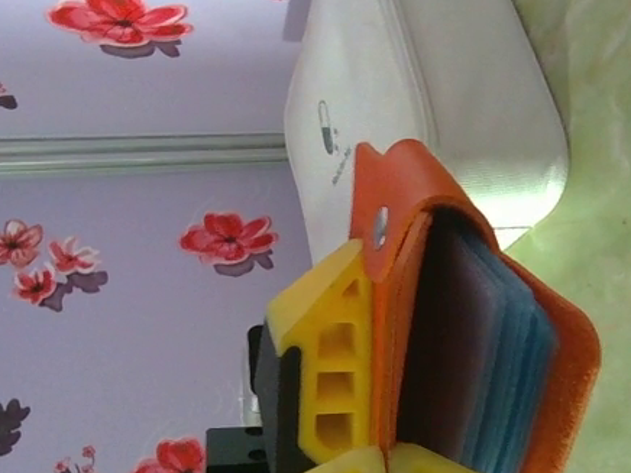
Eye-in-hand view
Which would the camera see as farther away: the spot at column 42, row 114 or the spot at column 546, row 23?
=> the spot at column 42, row 114
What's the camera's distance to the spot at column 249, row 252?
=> 72.7cm
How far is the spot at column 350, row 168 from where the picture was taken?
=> 39.7cm
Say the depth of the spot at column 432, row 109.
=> 29.4cm
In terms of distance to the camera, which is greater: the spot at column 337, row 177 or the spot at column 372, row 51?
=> the spot at column 337, row 177
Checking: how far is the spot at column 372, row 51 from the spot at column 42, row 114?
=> 46.3cm
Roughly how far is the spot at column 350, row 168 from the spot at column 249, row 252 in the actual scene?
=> 35.4cm
